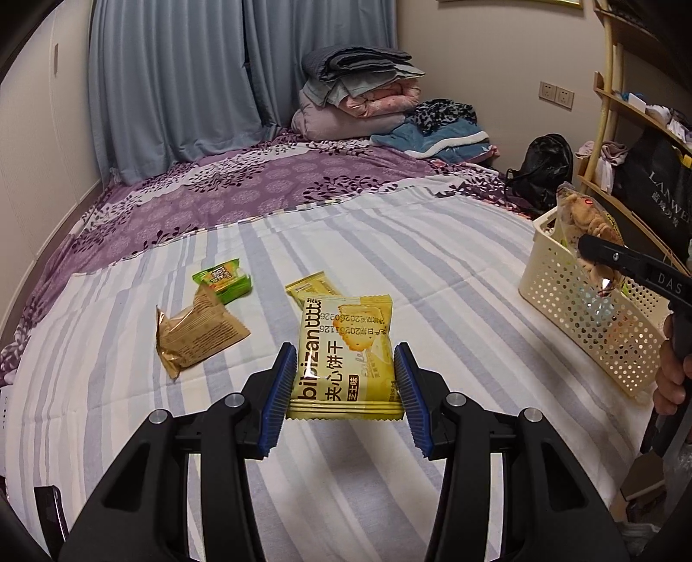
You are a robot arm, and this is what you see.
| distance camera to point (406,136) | 117.1 centimetres |
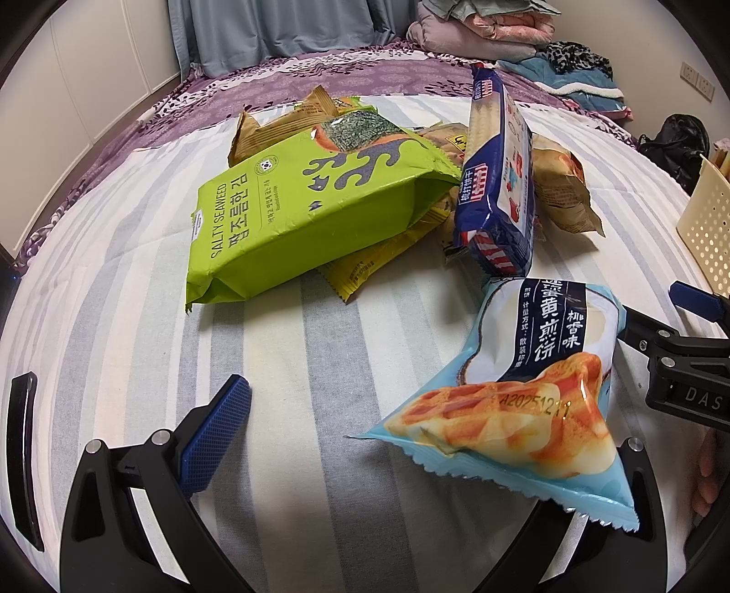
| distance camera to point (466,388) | 7.3 centimetres |
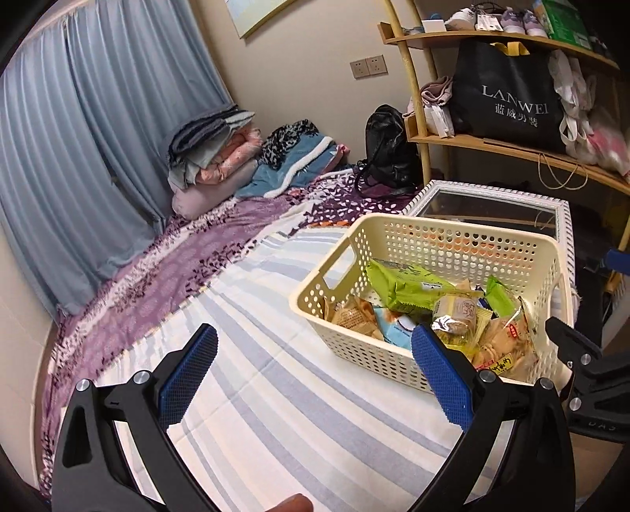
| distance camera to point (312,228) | 64.0 centimetres |
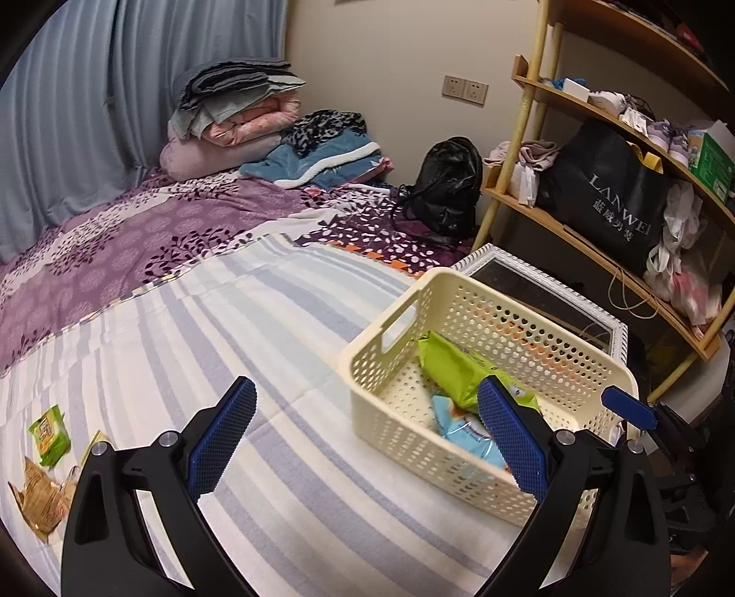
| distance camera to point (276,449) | 23.6 centimetres |
